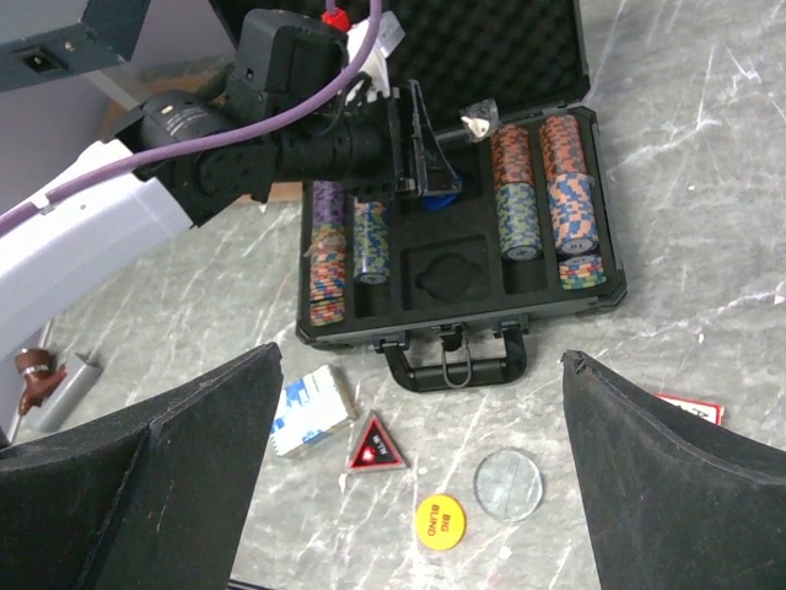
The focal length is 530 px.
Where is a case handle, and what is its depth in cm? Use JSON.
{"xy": [479, 371], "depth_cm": 51.7}
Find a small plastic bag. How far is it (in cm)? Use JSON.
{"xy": [479, 117], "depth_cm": 55.8}
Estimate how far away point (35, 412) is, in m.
0.689
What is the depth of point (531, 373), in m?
0.523
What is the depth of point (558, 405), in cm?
50.6
